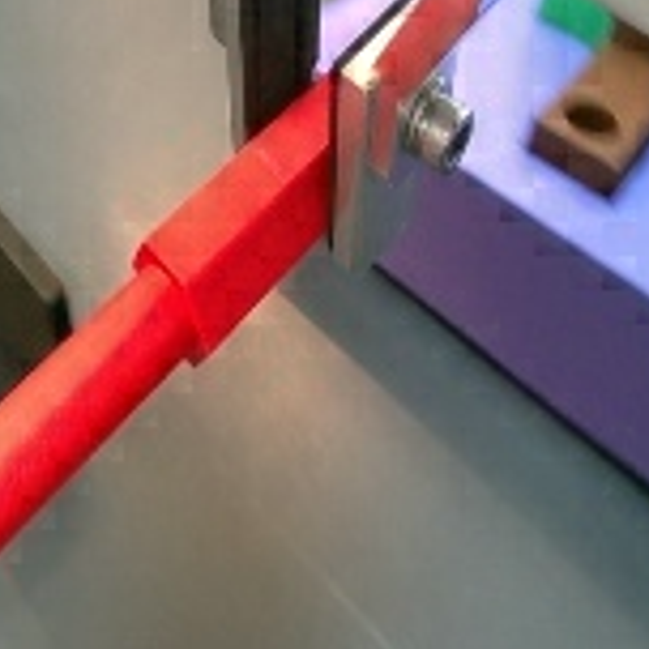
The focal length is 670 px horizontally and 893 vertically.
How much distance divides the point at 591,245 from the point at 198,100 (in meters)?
0.202

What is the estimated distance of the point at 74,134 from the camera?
0.308 metres

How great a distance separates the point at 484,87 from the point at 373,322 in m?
0.079

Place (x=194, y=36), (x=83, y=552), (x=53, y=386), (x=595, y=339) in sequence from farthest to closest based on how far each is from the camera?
(x=194, y=36) > (x=595, y=339) > (x=83, y=552) > (x=53, y=386)

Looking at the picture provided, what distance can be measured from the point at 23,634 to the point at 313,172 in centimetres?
12.8

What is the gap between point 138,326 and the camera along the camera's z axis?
117 mm

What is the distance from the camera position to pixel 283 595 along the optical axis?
0.195 metres

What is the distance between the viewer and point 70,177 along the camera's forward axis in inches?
11.42

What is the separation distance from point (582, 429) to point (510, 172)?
0.233 feet

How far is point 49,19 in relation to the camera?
365 millimetres

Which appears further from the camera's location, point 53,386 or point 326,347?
point 326,347

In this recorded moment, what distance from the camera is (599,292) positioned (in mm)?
210

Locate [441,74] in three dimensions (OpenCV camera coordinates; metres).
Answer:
(0.021, -0.033, 0.120)

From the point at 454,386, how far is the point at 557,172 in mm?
65

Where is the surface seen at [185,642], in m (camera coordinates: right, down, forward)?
(-0.039, 0.067, 0.184)

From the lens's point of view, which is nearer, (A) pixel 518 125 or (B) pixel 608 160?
(B) pixel 608 160

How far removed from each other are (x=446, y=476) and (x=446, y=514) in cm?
1.2

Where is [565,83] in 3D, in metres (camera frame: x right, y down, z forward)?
(0.093, -0.070, 0.264)

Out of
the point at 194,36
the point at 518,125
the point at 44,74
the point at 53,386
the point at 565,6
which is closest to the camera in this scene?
the point at 53,386

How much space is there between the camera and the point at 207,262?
0.123 meters

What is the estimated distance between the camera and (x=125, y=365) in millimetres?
115

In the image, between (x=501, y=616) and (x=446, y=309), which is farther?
(x=446, y=309)

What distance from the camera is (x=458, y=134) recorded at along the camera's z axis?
11.9 centimetres
